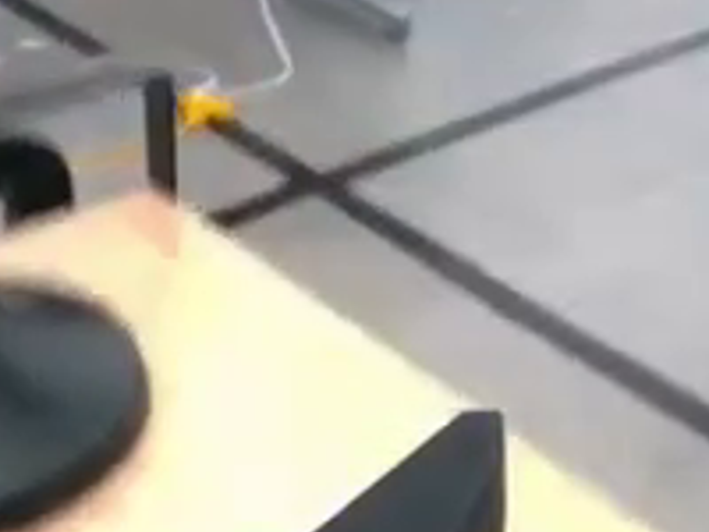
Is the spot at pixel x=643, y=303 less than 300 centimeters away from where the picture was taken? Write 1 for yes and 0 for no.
1

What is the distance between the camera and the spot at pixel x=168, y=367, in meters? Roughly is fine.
0.24 meters

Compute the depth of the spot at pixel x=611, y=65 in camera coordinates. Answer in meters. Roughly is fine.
2.81 meters

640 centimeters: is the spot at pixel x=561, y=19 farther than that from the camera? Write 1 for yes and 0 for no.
0

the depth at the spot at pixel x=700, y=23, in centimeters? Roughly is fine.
310 centimeters

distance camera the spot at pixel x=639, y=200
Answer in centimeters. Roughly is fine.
226 centimeters

